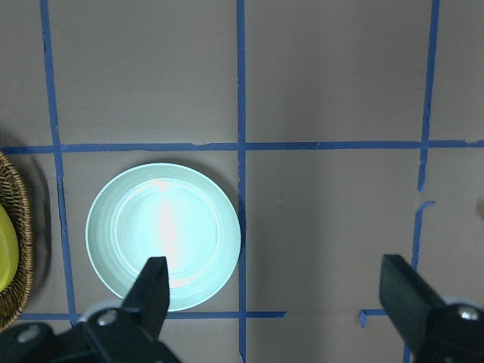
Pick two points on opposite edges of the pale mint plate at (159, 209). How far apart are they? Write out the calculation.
Physical span: about 19.8 cm
Opposite edges: (89, 215), (238, 254)
Span in the image = sqrt((238 - 89)^2 + (254 - 215)^2) = 154 px
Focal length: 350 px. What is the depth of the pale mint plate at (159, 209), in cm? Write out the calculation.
Distance from the camera = focal length * physical span / span in the image = 350 * 19.8 / 154 = 45.0 cm
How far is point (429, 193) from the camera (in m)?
0.47
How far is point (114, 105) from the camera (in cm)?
44.8
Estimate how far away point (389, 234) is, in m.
0.48
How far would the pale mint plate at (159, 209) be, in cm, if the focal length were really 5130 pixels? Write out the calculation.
Distance from the camera = focal length * physical span / span in the image = 5130 * 19.8 / 154 = 659.6 cm
